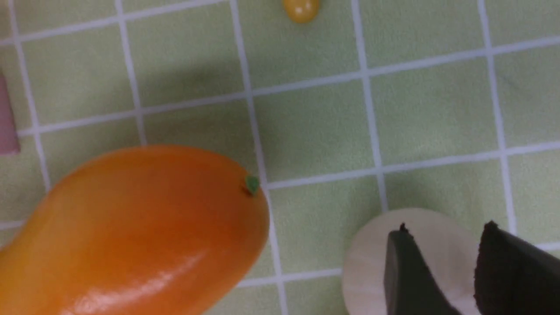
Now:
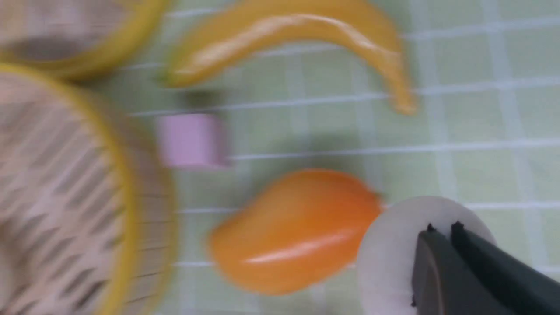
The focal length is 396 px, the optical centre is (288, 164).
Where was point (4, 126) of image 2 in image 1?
out of view
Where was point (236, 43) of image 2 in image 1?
out of view
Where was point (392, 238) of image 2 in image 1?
moved
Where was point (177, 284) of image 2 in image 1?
out of view
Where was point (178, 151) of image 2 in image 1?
out of view
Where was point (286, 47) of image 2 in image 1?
out of view
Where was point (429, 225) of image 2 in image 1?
on the gripper
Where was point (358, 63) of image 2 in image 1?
out of view
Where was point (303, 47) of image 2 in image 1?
out of view
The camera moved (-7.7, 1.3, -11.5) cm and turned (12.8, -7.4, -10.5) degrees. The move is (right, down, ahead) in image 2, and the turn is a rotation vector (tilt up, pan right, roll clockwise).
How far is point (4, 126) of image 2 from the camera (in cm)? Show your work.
Match in image 1: out of view, so can't triangulate
Estimated depth ≈ 30.4 cm
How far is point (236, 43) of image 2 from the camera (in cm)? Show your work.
Match in image 1: out of view, so can't triangulate
Estimated depth ≈ 29.5 cm
